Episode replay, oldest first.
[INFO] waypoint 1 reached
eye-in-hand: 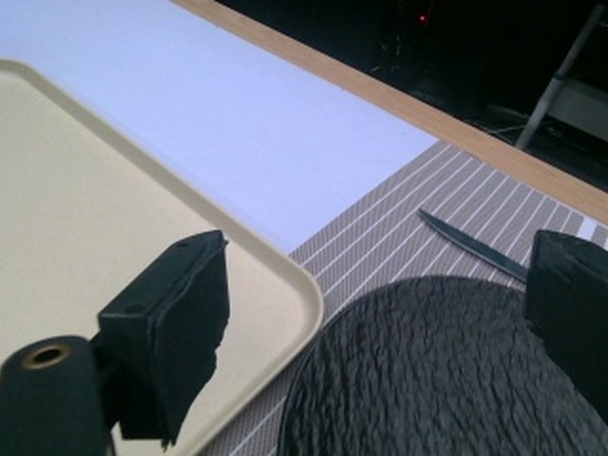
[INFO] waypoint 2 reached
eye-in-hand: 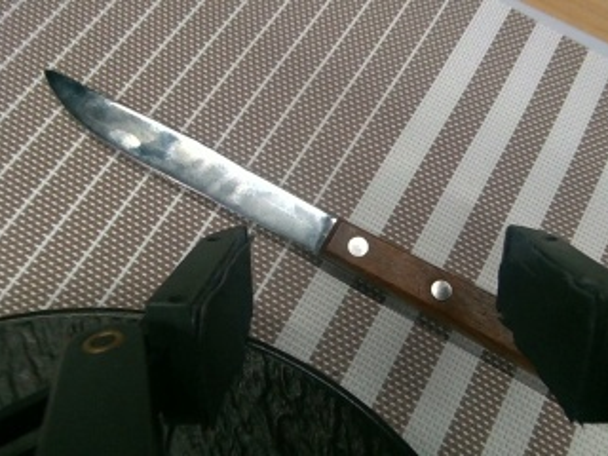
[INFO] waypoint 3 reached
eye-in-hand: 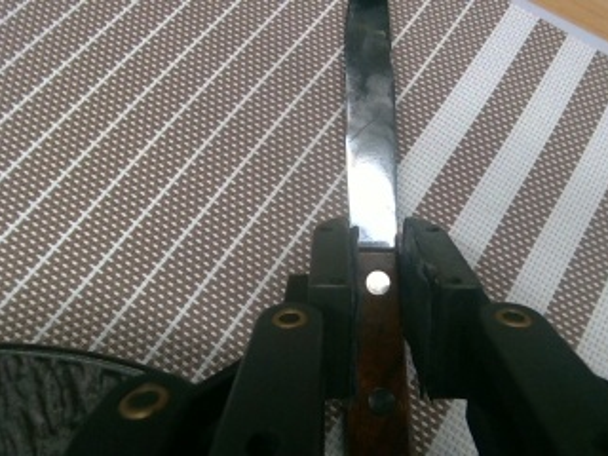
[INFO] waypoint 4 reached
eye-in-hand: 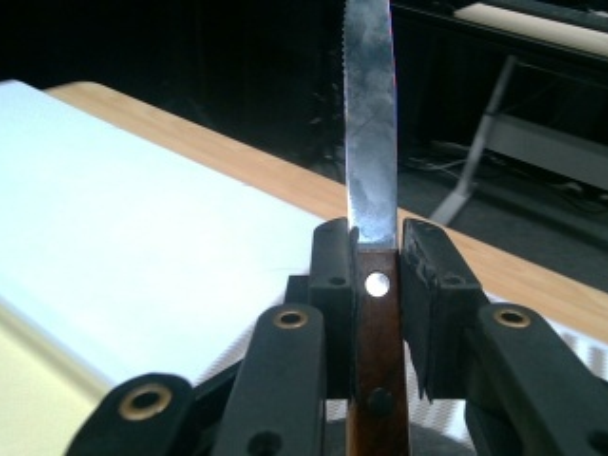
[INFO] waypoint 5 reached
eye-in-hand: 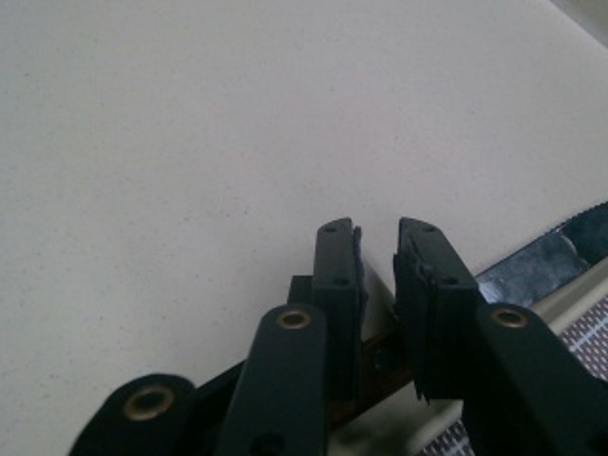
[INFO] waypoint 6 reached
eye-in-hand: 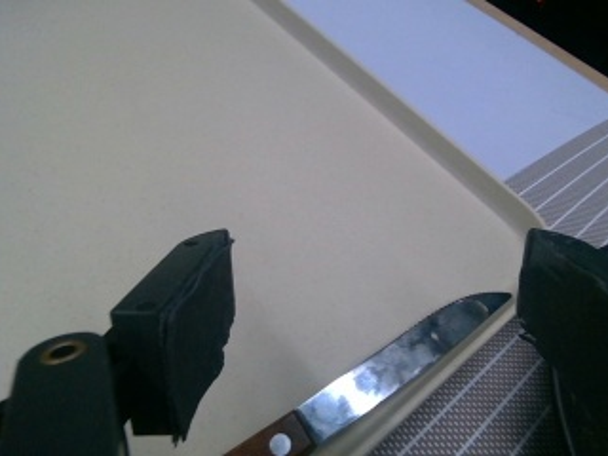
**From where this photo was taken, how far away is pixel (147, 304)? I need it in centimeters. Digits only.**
6.7

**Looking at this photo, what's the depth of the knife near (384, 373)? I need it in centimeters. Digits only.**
14.2

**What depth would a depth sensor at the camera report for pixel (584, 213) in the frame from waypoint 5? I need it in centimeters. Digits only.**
11.9

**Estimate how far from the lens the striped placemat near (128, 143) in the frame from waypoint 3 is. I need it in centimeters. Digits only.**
12.4

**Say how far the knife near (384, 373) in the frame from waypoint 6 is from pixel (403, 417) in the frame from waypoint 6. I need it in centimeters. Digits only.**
1.6

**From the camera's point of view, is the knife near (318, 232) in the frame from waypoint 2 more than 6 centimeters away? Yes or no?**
Yes.

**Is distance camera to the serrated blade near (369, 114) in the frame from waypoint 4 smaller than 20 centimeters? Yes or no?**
Yes.

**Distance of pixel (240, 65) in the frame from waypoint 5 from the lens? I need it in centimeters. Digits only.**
14.8

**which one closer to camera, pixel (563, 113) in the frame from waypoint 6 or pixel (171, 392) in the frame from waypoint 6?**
pixel (171, 392) in the frame from waypoint 6

